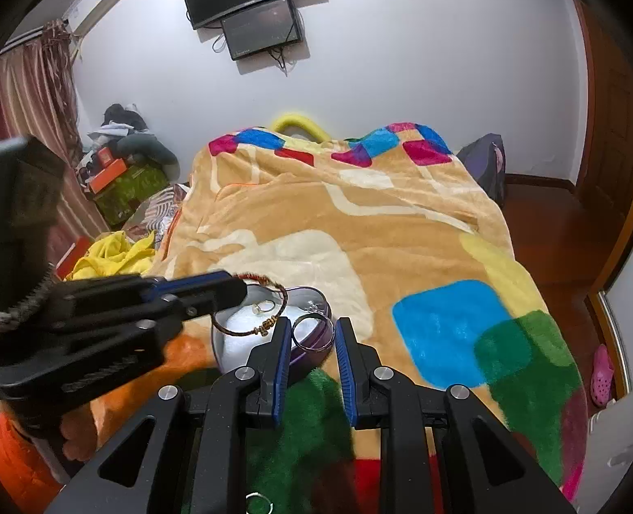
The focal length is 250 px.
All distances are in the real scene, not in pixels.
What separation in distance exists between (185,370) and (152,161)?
177.7 cm

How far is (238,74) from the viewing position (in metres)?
1.105

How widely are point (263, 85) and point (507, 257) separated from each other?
1424 millimetres

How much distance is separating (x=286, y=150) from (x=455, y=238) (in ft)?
1.732

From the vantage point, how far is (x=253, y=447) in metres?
0.133

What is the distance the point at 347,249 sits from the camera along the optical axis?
275mm

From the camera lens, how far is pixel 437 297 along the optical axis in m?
0.201

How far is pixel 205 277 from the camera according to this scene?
0.143m

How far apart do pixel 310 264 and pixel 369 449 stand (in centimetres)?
19.2

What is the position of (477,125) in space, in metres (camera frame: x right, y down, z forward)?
(0.945, -0.772, 1.101)

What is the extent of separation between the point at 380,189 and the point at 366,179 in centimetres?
5.8

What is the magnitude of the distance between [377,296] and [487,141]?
131.0cm

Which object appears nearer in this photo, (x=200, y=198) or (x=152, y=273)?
(x=152, y=273)

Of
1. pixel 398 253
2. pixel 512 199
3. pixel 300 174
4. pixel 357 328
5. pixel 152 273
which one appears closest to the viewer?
pixel 357 328

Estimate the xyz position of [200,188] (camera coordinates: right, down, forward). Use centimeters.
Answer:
(-30.7, -18.5, 60.4)

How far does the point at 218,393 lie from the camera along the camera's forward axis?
64 mm

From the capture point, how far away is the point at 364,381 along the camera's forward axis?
7.4cm

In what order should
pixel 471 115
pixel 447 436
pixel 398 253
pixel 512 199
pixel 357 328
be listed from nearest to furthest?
pixel 447 436 < pixel 357 328 < pixel 398 253 < pixel 471 115 < pixel 512 199

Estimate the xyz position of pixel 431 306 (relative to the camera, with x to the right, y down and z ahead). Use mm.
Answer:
(99, 41, 197)

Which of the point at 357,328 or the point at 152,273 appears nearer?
the point at 357,328

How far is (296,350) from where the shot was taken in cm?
16.1

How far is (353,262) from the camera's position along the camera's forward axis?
10.16 inches
